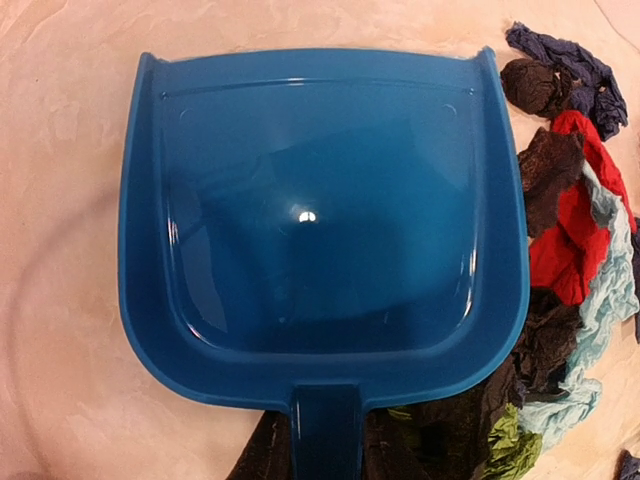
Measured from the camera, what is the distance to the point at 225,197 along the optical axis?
0.11 m

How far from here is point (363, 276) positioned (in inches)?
4.22

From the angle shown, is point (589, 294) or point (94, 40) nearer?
point (589, 294)

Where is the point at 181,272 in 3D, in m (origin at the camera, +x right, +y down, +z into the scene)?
(-0.045, 0.010, 0.107)

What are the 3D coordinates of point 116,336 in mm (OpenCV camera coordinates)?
(-77, 36, 115)

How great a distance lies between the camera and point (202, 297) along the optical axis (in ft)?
0.35

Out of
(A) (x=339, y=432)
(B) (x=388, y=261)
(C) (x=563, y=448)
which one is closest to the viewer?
(A) (x=339, y=432)

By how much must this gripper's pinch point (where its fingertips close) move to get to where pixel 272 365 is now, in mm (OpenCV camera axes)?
(-16, -13, 9)

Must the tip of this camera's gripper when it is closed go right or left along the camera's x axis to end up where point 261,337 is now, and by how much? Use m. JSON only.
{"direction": "left", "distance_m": 0.020}

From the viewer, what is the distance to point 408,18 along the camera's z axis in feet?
0.41

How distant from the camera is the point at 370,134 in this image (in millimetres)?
107

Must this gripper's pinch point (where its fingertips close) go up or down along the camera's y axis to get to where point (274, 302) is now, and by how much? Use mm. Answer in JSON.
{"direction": "up", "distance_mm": 32}

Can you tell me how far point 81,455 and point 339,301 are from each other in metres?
0.14

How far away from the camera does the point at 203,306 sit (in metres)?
0.11

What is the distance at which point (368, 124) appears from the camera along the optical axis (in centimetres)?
10.8

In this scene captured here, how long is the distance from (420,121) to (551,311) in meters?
0.08

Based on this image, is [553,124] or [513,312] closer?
[513,312]

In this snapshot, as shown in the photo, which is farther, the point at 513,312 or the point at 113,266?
the point at 113,266

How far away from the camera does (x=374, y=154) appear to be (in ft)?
0.35

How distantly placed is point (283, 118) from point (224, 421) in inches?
4.32

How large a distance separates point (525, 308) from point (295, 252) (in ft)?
0.23

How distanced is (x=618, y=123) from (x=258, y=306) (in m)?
0.17

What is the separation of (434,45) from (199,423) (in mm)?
175

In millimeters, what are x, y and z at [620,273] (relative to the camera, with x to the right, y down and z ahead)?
(93, 10, 82)

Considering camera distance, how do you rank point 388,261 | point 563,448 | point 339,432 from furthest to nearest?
point 563,448
point 388,261
point 339,432

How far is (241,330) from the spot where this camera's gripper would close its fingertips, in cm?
3.7

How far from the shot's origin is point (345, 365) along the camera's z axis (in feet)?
0.33
